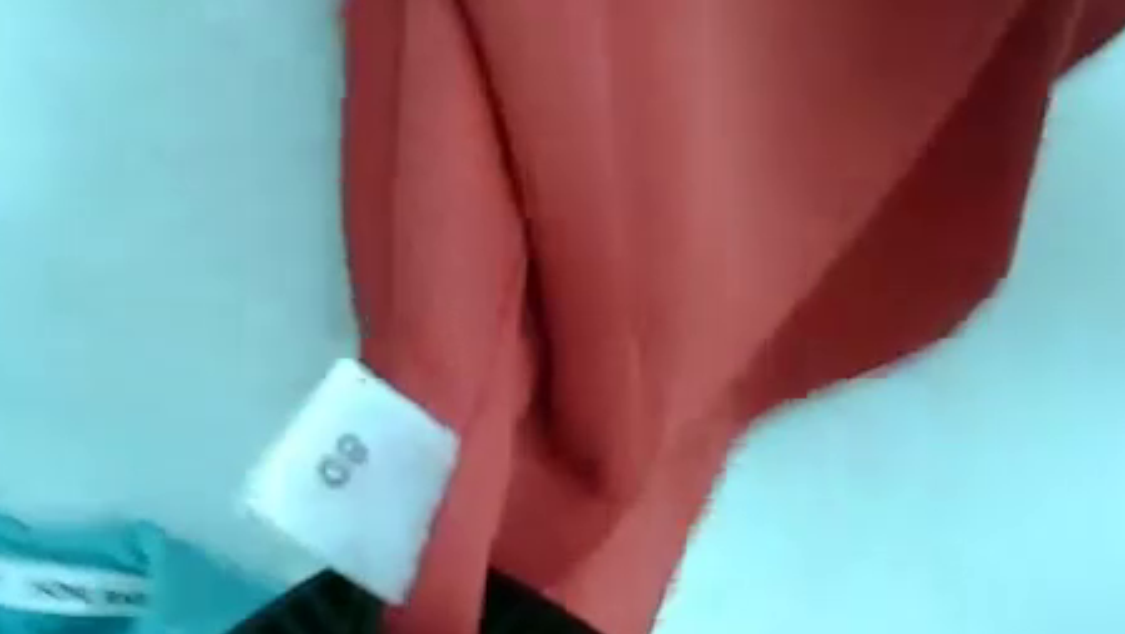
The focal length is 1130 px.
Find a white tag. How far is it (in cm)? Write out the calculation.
Pixel: (354, 474)
Endpoints: (315, 553), (417, 407)
Apparent span = √((417 − 315)² + (553 − 407)²) = 178 px
True span ≈ 2.1 cm
Distance from the camera = focal length × true span / apparent span = 1130 × 2.1 / 178 = 13.3 cm
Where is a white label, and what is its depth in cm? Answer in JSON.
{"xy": [43, 587], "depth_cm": 23.2}
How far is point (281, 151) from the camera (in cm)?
20.4
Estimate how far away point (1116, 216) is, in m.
0.207
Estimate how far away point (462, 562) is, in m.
0.125
